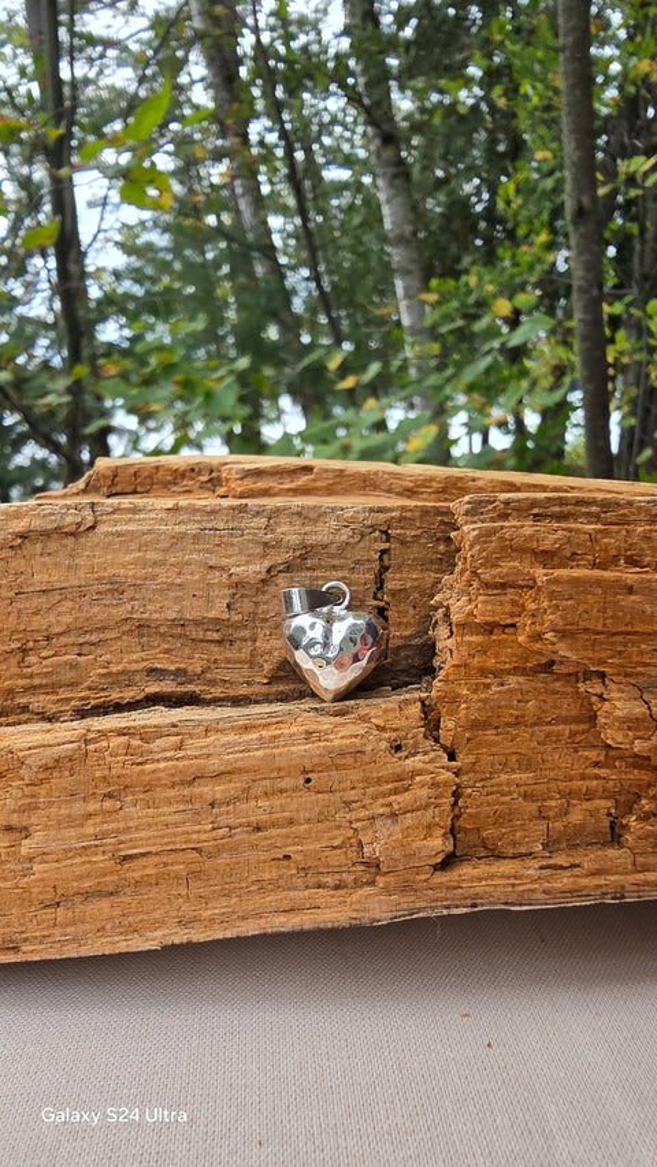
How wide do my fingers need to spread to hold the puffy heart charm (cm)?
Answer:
About 2.3 cm
